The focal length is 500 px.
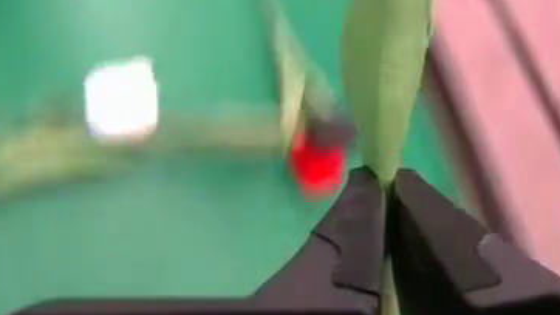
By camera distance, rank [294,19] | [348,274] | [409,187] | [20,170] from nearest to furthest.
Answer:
[348,274], [409,187], [20,170], [294,19]

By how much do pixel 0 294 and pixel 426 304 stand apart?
31.5 centimetres

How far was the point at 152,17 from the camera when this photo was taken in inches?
16.88

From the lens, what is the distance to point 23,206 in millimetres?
345

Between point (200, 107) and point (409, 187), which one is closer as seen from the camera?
point (409, 187)

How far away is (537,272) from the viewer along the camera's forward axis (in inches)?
2.46

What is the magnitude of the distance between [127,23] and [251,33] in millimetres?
106

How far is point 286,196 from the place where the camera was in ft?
1.33

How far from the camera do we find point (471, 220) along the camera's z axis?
0.08 metres

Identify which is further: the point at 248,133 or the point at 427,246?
the point at 248,133

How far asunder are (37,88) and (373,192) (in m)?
0.35

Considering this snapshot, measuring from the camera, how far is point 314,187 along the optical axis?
0.41m

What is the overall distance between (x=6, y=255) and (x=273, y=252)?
0.17 meters

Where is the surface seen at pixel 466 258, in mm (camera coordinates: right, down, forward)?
(25, 14, 67)

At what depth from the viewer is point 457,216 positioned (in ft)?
0.26

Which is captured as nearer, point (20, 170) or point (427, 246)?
point (427, 246)

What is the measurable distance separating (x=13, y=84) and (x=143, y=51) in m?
0.10

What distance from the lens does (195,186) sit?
0.39 m

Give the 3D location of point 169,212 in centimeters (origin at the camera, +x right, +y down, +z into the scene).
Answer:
(-7.7, 3.8, 37.2)

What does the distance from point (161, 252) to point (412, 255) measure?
30.0 cm

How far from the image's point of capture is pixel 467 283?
61 mm

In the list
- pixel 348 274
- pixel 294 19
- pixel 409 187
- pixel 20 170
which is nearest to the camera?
pixel 348 274

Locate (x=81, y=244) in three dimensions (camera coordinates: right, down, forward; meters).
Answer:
(-0.128, 0.056, 0.347)
